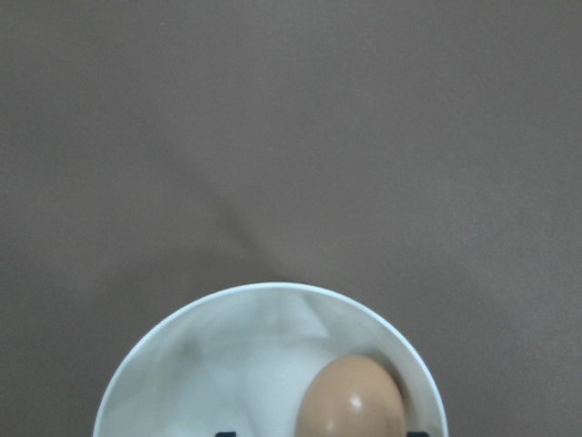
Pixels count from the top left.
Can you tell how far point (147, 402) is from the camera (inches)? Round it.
Point (147, 402) sits about 7 in away.
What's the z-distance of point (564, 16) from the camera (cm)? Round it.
19 cm from the camera.
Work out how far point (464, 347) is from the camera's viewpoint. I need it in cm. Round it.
Estimated at 20 cm.
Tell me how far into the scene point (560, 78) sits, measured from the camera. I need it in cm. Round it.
Its depth is about 19 cm.
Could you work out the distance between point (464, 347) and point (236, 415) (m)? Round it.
The distance is about 0.11 m.
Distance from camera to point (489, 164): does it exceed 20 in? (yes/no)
No
